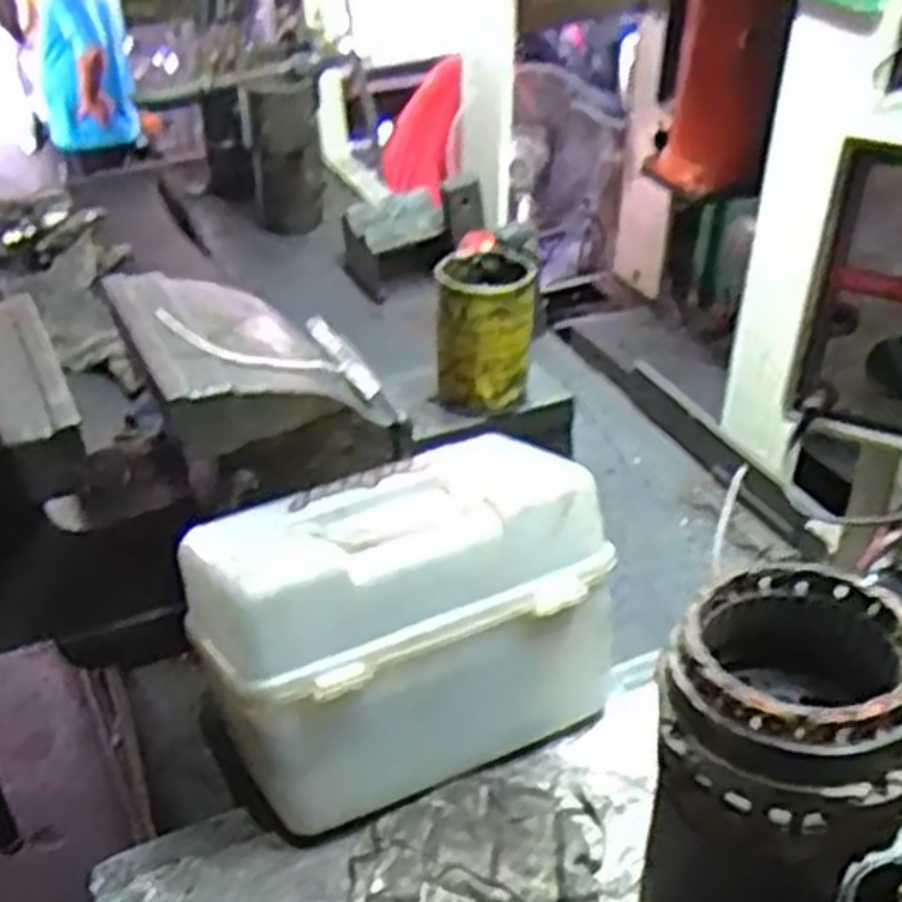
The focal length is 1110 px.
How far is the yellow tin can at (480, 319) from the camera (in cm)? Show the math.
Opposite edges: (495, 244), (497, 414)
Actual size ~ 13.9 cm
Size in the image = sqrt((497 - 495)**2 + (414 - 244)**2) = 170 px
Distance from the camera = focal length * actual size / size in the image = 1110 * 13.9 / 170 = 90.8 cm
